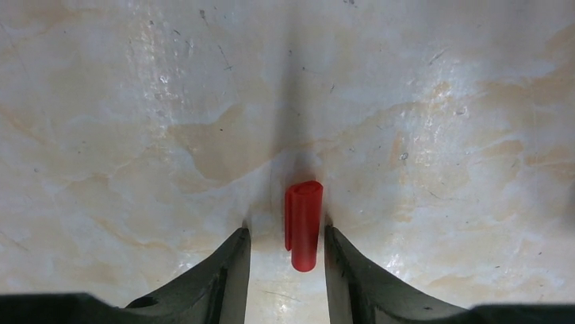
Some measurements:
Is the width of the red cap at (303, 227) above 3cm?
no
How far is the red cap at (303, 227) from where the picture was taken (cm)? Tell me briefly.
About 14.0cm.
